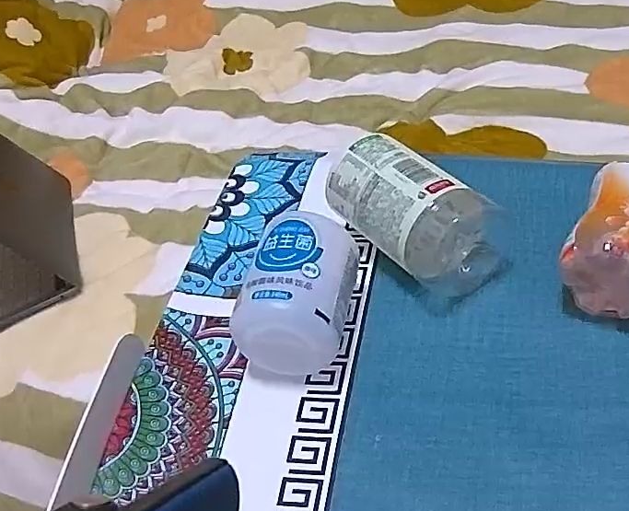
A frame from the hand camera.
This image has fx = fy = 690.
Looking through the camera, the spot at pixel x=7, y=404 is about 0.68 m away.
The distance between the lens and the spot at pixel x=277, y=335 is 0.36 m.
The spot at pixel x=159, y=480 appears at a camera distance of 0.35 m.
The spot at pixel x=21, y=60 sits 1.11 m from the camera.
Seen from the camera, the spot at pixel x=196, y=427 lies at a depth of 0.37 m.
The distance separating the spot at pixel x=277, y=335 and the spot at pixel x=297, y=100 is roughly 0.66 m.
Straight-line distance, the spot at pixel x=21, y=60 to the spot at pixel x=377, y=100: 0.66 m.
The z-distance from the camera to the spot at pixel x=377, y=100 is 0.93 m.
